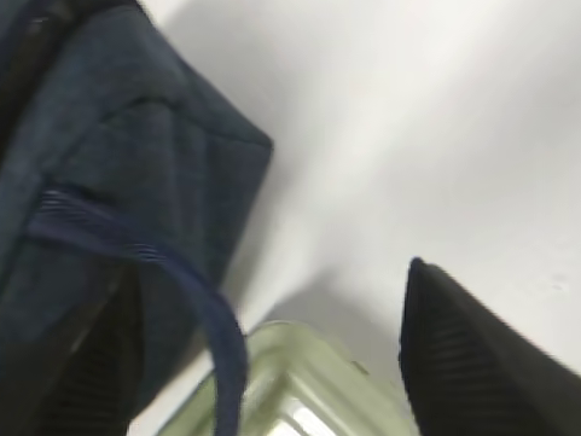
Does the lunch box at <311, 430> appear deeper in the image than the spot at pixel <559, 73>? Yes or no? no
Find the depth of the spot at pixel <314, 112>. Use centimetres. 36.3 centimetres
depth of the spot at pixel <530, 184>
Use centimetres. 33.5 centimetres
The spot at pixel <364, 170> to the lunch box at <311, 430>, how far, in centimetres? 14.8 centimetres
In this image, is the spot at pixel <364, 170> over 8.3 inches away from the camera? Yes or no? yes
